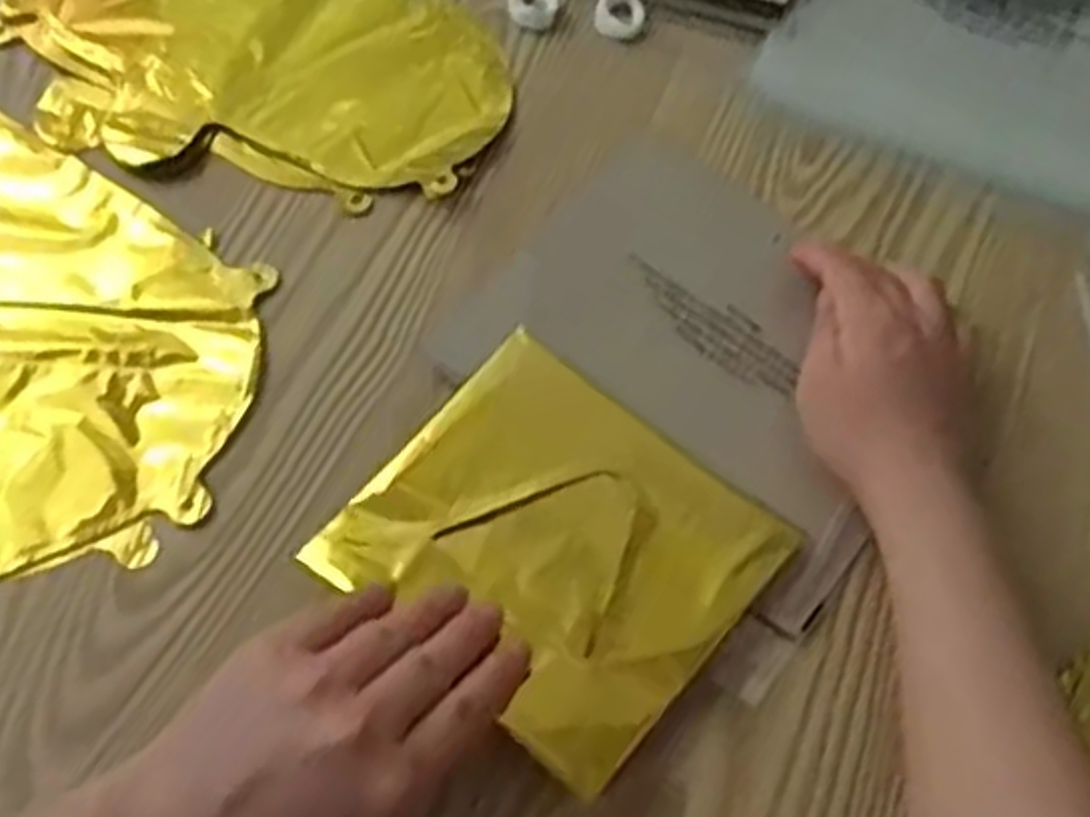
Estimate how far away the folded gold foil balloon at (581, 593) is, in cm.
43.7
